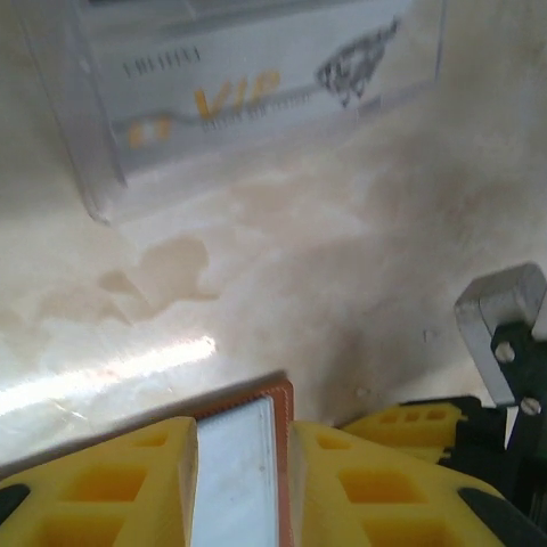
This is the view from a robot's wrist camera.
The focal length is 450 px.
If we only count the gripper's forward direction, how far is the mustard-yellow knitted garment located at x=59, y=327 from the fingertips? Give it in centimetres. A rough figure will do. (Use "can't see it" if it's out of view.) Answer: can't see it
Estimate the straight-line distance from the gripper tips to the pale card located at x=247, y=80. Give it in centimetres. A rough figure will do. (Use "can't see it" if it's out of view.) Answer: roughly 9 centimeters
